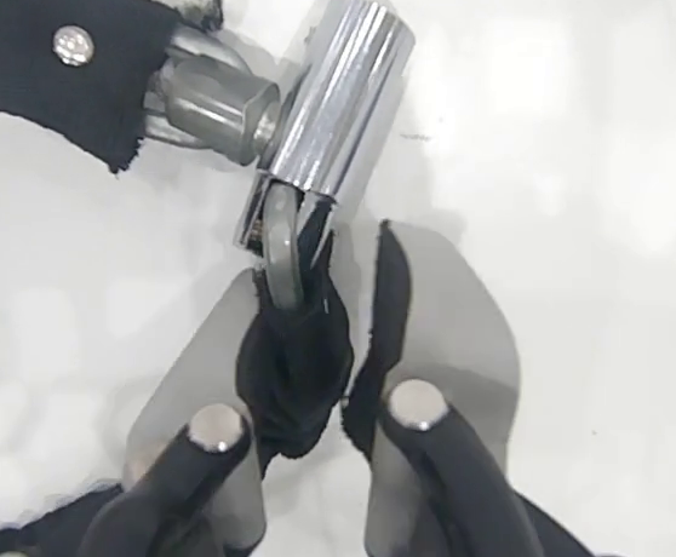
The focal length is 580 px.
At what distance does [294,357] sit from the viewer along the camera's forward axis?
115 millimetres

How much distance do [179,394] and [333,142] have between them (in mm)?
53

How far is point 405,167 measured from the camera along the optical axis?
0.133 meters

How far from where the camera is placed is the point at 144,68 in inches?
4.17

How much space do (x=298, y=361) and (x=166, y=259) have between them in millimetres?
50

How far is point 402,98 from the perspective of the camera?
125 millimetres

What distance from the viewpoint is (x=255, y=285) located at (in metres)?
0.119

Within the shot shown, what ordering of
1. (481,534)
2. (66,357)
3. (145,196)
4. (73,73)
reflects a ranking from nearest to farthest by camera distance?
(481,534), (73,73), (145,196), (66,357)

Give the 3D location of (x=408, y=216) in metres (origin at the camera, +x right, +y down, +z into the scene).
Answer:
(0.017, -0.015, 0.139)

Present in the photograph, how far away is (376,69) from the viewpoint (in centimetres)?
10.8

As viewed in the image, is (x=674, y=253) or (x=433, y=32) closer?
(x=433, y=32)

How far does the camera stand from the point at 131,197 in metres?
0.135

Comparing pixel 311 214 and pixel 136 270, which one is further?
pixel 136 270

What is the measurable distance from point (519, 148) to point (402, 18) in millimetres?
39

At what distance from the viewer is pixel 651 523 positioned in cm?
19.6

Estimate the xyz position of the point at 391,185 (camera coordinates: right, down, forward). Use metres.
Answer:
(0.013, -0.021, 0.135)

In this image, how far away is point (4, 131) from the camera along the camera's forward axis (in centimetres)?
12.7

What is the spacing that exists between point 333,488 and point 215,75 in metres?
0.132

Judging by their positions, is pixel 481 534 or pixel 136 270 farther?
pixel 136 270

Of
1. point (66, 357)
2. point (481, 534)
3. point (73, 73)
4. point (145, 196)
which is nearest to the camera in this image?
point (481, 534)

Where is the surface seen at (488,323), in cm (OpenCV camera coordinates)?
(2.6, 0.8, 10.1)
